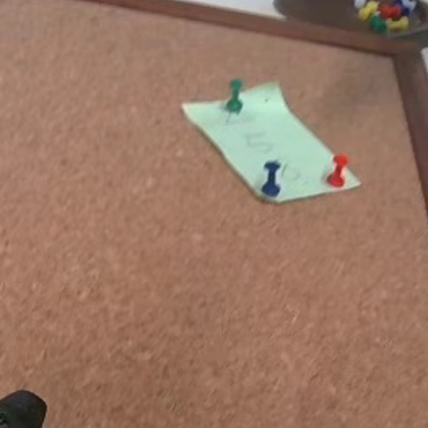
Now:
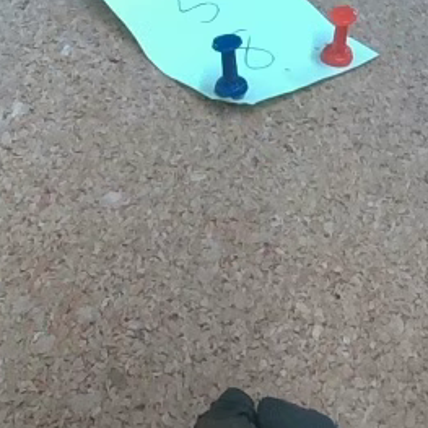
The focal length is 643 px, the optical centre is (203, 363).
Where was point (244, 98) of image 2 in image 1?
[278, 196]
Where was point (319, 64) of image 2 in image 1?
[324, 184]
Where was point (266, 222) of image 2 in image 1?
[277, 262]
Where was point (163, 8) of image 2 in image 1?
[239, 138]
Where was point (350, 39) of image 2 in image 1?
[345, 172]
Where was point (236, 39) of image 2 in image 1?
[278, 165]
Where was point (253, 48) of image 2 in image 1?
[287, 168]
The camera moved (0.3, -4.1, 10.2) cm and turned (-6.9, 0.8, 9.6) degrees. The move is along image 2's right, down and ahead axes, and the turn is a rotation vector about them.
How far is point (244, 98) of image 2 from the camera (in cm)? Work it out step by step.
Same point in image 1: (278, 196)
Lens distortion: small
Without the rotation = (278, 196) rotated by (6.9, -0.8, -9.6) degrees = (235, 101)
Disparity in x = 235 - 244 = -9 px, too small to triangulate
Estimated depth ≈ 14.9 cm
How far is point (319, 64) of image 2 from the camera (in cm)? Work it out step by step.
Same point in image 1: (324, 184)
Lens distortion: too large to triangulate
Estimated depth ≈ 15.9 cm
